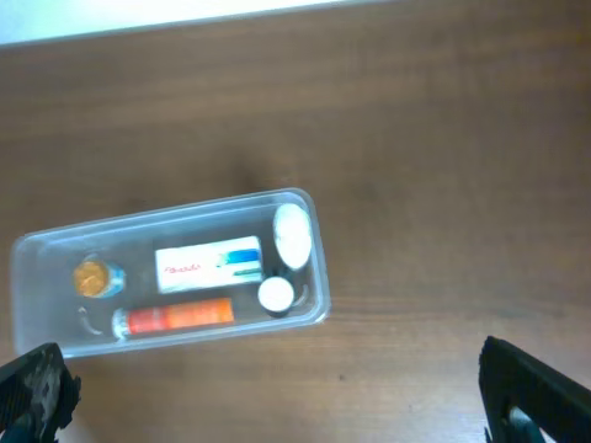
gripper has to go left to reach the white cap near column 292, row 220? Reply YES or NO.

NO

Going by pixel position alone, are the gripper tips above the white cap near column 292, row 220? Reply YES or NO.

NO

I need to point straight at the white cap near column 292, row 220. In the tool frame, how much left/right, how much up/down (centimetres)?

right: 3.1 centimetres, then down: 8.5 centimetres

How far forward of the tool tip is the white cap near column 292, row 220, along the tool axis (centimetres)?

26.9 centimetres

